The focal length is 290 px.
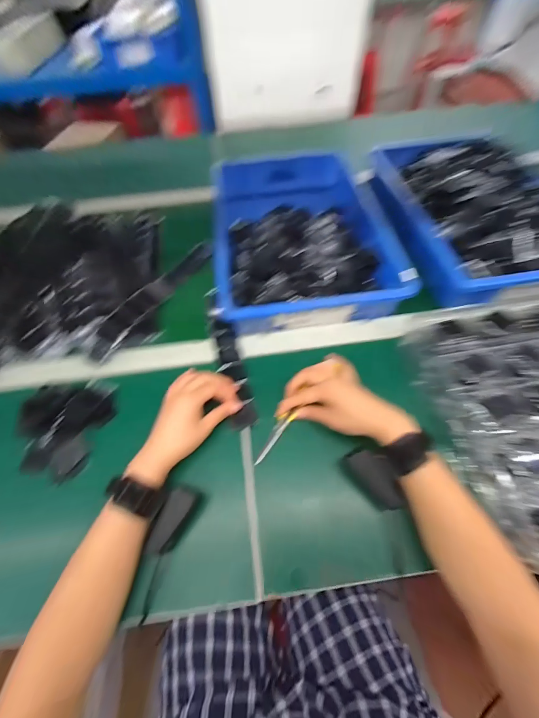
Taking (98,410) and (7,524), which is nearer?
(98,410)

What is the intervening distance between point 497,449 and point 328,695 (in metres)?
0.387

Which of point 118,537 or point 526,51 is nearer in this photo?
point 118,537

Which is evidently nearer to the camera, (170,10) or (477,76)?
(170,10)

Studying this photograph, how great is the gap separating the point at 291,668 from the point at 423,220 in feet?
2.455

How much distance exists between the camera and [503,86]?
4.012ft

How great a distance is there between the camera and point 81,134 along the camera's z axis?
1.397 metres

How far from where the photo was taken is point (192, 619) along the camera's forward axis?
1.379 ft

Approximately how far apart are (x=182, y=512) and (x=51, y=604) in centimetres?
13.0

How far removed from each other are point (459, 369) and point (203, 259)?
1.611 ft

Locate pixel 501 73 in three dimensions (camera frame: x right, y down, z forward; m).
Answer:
(0.976, -1.201, 1.204)

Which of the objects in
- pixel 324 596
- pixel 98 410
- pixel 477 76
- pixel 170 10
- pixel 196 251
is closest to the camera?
pixel 98 410

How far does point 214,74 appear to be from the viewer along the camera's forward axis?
102.0 centimetres

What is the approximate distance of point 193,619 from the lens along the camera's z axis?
16.54 inches

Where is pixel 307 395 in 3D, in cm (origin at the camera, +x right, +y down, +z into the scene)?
(5.0, 4.8, 37.3)

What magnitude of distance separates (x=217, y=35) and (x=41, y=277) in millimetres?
1028

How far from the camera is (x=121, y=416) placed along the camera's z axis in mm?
418

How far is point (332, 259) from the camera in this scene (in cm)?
47.8

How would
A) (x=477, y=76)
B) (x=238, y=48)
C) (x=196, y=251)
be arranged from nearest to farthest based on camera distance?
1. (x=196, y=251)
2. (x=238, y=48)
3. (x=477, y=76)

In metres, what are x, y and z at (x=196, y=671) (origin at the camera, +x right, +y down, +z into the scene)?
(-0.098, 0.422, 0.387)

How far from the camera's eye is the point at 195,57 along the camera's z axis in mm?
1041

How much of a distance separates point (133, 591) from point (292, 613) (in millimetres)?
303

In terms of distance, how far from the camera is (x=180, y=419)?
0.352 meters
